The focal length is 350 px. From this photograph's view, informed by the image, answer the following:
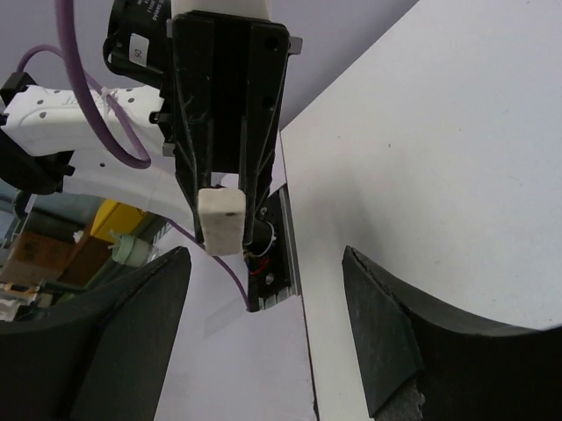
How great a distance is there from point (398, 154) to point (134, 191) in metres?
0.372

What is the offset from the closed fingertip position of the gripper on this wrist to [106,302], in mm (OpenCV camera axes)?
(-37, 5, -64)

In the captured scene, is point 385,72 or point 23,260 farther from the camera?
point 23,260

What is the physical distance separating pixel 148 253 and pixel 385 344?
101.6 cm

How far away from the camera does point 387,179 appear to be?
482mm

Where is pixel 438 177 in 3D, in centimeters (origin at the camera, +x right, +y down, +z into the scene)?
(19.4, -4.7, 42.1)

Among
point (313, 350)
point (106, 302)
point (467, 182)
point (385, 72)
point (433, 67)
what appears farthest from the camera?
point (385, 72)

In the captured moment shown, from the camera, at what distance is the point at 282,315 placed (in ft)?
1.736

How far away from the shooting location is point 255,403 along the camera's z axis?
0.498 metres

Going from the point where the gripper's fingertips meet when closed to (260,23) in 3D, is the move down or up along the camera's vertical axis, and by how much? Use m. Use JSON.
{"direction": "up", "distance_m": 0.123}

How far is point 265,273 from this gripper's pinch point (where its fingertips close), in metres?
0.450

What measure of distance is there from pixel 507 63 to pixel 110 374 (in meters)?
0.506

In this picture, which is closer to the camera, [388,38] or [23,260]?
[388,38]

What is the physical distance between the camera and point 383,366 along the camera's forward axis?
0.092 meters

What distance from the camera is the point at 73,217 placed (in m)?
4.239

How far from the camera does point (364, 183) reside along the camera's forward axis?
1.680 ft

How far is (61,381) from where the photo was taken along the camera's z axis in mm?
63

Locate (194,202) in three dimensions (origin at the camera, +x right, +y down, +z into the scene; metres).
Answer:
(-0.051, -0.008, 0.201)

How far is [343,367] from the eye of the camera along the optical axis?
1.363ft

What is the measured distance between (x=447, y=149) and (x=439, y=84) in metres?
0.114

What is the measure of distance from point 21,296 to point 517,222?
313.5 cm

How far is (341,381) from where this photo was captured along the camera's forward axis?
41.0cm

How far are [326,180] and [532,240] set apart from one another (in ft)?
1.052

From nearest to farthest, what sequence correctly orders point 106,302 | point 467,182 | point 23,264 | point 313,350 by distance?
point 106,302
point 467,182
point 313,350
point 23,264

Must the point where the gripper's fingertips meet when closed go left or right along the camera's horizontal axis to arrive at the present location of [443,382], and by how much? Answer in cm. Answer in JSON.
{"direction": "right", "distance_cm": 3.5}

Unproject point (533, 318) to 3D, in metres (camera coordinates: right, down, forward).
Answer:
(0.218, 0.089, 0.294)
